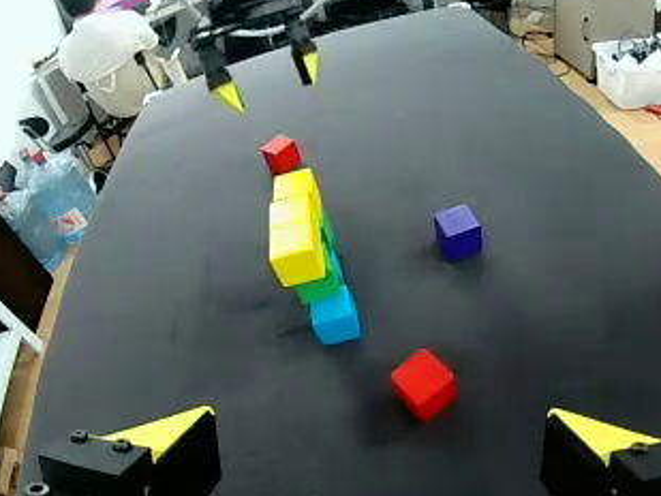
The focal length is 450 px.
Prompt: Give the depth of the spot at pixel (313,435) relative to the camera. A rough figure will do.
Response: 294 millimeters, roughly.

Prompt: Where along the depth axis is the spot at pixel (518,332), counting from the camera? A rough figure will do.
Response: Depth: 303 millimeters.

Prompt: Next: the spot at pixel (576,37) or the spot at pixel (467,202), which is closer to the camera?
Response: Looks like the spot at pixel (467,202).

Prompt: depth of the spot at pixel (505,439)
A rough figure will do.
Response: I'd estimate 253 millimeters.

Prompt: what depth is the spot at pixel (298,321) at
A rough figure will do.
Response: Estimated at 366 millimeters.

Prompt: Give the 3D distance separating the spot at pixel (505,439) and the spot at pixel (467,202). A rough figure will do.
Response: It's about 230 millimeters.

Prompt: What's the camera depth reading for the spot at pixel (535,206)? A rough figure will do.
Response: It's about 382 millimeters away.

